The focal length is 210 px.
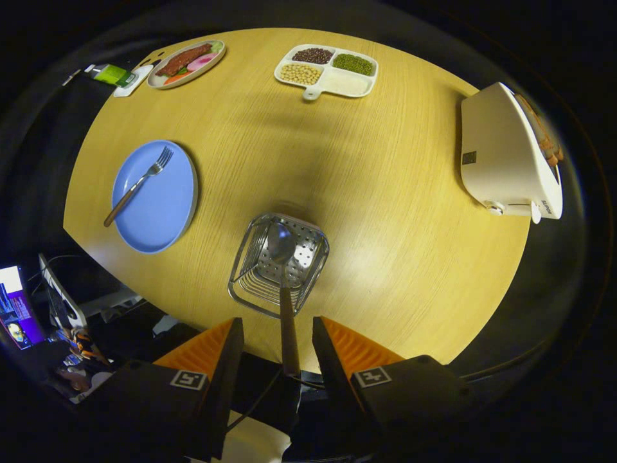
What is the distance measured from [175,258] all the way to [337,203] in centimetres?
28.2

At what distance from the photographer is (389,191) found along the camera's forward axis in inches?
10.66

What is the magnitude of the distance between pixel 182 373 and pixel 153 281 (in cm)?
36.7

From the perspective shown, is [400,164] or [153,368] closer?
[153,368]

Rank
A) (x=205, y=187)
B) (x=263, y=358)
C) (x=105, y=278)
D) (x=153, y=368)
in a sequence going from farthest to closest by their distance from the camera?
(x=105, y=278)
(x=263, y=358)
(x=205, y=187)
(x=153, y=368)

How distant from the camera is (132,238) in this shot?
0.29 metres

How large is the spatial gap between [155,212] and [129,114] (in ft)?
1.05

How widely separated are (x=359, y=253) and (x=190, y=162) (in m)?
0.29

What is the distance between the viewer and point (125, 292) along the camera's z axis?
0.95 meters

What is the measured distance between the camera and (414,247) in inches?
10.98

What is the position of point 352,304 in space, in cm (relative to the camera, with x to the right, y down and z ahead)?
(6.9, 12.4, 29.6)

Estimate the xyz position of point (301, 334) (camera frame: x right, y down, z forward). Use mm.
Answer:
(-7, 190, 305)

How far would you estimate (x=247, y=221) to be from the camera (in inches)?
11.45

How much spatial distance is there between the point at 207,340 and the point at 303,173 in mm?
248

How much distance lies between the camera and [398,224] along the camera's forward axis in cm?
27.6

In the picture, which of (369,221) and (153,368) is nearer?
(153,368)

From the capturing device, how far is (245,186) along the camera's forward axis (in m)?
0.28

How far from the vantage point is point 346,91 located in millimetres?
246

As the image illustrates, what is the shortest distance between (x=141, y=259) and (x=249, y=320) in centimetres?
25.5

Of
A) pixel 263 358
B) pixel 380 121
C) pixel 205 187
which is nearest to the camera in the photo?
pixel 380 121

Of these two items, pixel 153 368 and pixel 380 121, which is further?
pixel 380 121

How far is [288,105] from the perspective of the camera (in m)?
0.26

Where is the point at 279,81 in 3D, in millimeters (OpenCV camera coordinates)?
(-34, -280, 256)
